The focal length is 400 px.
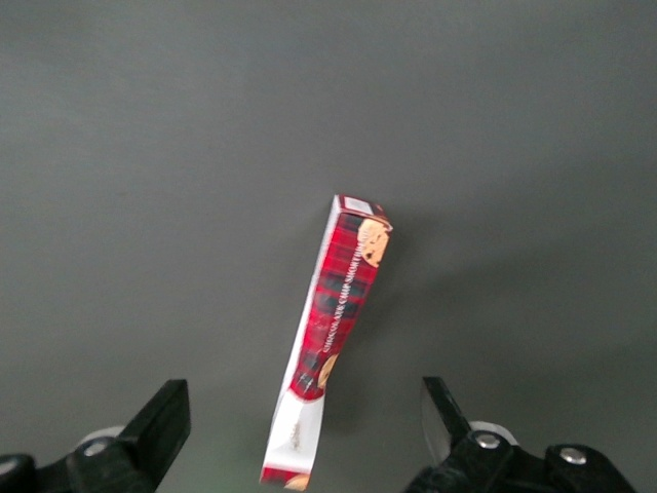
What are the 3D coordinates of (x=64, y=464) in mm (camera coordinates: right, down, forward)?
(-70, 56, 104)

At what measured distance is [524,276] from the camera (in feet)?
1.324

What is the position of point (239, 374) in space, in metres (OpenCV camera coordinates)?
(-0.102, 0.137, 0.443)

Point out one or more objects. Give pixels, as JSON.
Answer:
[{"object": "red cookie box", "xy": [329, 333]}]

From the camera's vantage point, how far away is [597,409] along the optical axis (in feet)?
1.491

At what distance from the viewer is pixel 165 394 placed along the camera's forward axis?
13.3 cm

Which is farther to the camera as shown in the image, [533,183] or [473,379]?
[473,379]

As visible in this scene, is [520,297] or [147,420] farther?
[520,297]

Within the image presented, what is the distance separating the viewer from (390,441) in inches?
18.26

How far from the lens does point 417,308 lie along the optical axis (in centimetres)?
41.3

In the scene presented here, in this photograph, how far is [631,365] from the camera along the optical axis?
439mm

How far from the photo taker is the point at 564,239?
0.390 metres

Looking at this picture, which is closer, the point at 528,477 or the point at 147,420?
the point at 528,477

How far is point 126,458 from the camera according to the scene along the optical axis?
99mm

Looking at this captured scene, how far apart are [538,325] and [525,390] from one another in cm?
8.2

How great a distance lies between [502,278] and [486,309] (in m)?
0.037

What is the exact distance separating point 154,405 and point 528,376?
1.402 ft

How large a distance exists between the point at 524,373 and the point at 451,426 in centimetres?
38.1
